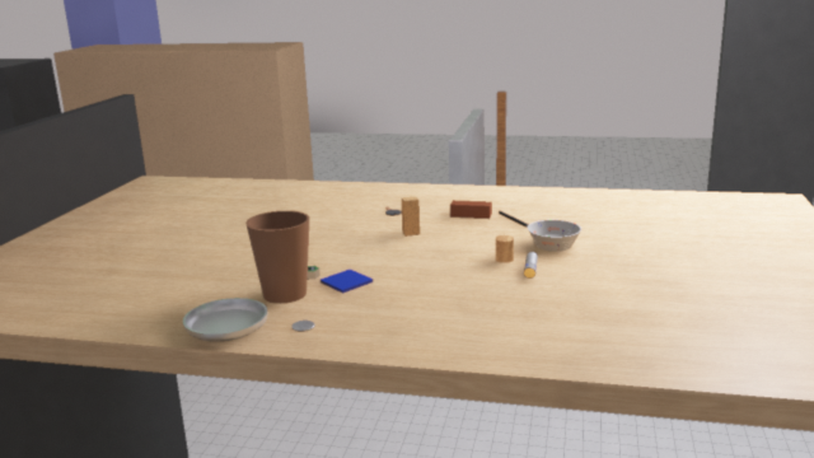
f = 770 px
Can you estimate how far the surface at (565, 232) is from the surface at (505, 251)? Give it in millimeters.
117 mm
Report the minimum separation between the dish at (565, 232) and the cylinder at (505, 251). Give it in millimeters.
37 mm
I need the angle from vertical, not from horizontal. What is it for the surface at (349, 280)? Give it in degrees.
88 deg
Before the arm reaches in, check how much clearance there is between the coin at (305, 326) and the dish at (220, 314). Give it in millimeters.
28 mm
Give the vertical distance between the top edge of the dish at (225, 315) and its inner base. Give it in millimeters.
10 mm
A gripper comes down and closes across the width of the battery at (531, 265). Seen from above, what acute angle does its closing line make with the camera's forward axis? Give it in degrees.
79 deg
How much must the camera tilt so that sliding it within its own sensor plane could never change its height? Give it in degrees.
71 deg
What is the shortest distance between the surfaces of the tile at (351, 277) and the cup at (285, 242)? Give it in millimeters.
23 mm
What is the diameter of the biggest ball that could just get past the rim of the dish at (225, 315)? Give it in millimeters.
82 mm
